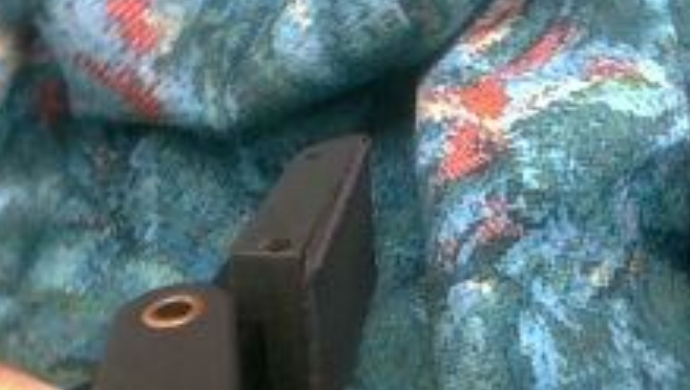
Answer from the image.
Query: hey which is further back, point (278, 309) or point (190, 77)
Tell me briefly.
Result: Point (190, 77), I'd say.
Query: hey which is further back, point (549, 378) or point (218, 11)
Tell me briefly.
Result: Point (218, 11), I'd say.
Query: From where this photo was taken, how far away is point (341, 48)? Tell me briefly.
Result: About 105 mm from the camera.
